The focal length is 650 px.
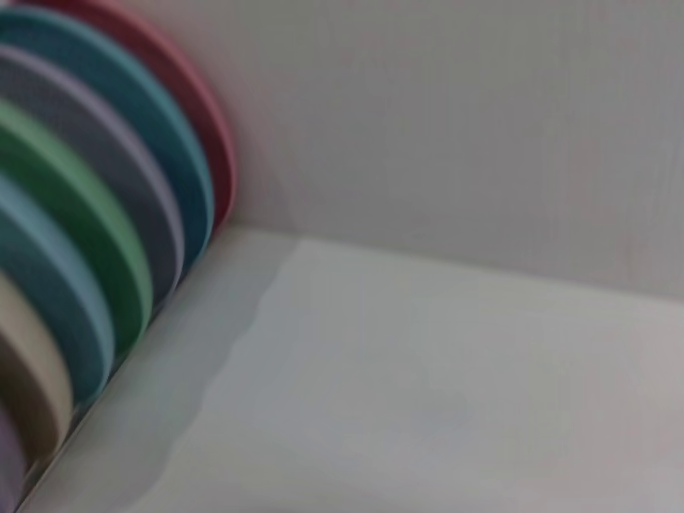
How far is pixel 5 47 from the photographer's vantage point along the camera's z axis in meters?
0.347

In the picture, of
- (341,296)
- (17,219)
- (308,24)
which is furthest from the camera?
(341,296)

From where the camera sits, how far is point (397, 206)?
425mm

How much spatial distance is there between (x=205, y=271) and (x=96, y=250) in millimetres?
149

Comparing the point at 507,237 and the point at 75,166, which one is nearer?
the point at 75,166

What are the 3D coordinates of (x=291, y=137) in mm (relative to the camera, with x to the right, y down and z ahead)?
(-37, -78, 417)

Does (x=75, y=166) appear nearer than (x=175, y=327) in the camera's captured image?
Yes

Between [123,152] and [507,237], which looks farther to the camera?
[507,237]

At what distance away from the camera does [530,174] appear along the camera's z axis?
0.366 m

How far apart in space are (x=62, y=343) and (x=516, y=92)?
0.262m

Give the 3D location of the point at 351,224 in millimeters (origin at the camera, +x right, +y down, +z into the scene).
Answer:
(1, -23, 455)

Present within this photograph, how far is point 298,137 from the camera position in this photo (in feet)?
1.357

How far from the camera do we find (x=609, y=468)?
12.53 inches

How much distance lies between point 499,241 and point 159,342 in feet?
0.758

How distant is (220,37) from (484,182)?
17.7cm

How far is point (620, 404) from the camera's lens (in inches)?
13.54

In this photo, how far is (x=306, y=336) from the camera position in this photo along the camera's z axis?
41.2cm

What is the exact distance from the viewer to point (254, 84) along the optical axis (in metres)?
0.397

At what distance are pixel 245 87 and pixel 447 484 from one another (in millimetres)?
258

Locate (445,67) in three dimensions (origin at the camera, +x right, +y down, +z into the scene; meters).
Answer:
(0.050, -0.099, 0.340)

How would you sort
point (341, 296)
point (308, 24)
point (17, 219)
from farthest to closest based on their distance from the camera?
point (341, 296)
point (308, 24)
point (17, 219)

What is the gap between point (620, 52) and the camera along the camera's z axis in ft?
1.023

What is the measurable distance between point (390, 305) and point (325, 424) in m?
0.096
